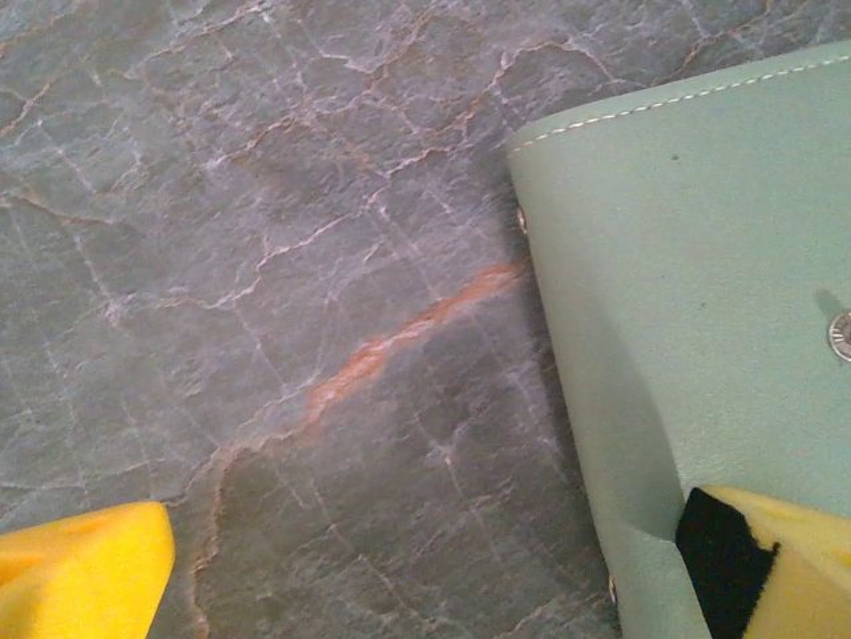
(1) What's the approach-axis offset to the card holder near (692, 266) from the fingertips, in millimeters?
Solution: 19 mm
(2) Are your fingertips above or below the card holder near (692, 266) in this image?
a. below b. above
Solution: a
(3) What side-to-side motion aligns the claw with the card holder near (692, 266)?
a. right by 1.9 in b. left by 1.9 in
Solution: a
